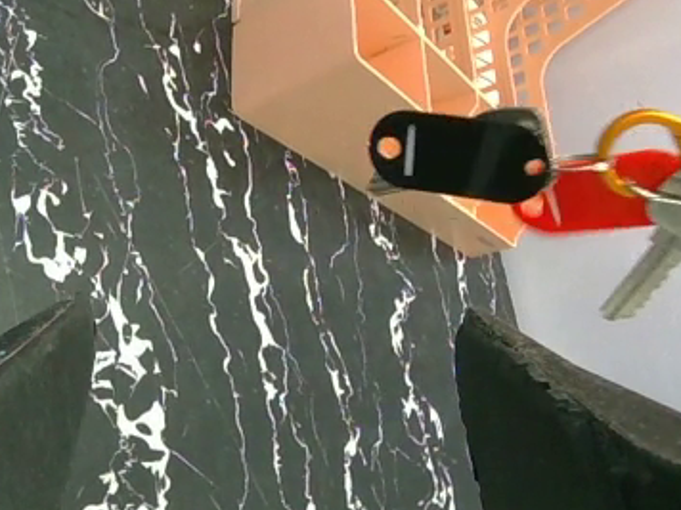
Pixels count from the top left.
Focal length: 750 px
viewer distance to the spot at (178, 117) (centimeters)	39.7
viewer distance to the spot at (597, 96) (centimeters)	74.4
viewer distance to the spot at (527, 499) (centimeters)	10.8
